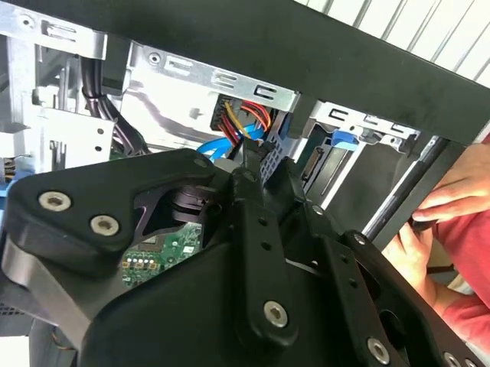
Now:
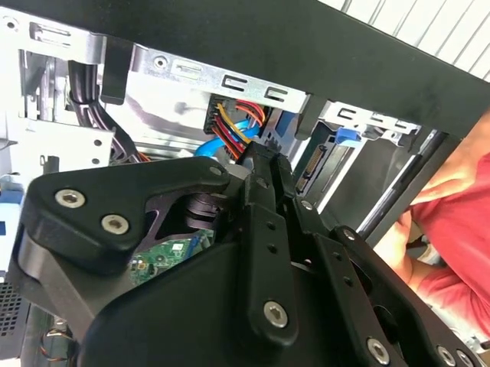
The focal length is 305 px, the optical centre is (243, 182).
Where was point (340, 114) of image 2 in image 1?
[331, 114]
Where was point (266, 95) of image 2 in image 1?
[255, 93]
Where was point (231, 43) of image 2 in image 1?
[218, 42]
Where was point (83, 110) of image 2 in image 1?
[93, 104]
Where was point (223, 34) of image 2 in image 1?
[211, 33]
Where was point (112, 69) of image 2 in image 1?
[111, 64]
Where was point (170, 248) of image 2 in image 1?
[181, 250]
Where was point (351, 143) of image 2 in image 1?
[348, 146]
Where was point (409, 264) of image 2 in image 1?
[433, 288]
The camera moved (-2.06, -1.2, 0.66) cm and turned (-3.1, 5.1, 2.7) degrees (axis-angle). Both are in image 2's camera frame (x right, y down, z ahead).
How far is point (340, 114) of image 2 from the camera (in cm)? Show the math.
Match in image 1: (331, 114)
Lens distortion: small
Without the rotation = (331, 114) rotated by (3.1, -5.1, -2.7) degrees = (300, 95)
Shift in x = 300 - 340 = -40 px
Pixels from centre = 300 - 243 = 57 px
Depth = (focal length × move right - pixels from centre × move ahead) / shift = (305 × (-2.06) - 57 × 0.66) / (-40) = (-628.3 - 37.62) / (-40) = -665.92 / (-40) = 16.6 cm
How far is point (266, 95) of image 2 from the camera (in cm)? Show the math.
Match in image 1: (255, 93)
Lens distortion: small
Without the rotation = (255, 93) rotated by (3.1, -5.1, -2.7) degrees = (223, 75)
Shift in x = 223 - 266 = -43 px
Pixels from centre = 223 - 243 = -20 px
Depth = (focal length × move right - pixels from centre × move ahead) / shift = (305 × (-2.06) - (-20) × 0.66) / (-43) = (-628.3 - (-13.2)) / (-43) = -615.1 / (-43) = 14.3 cm
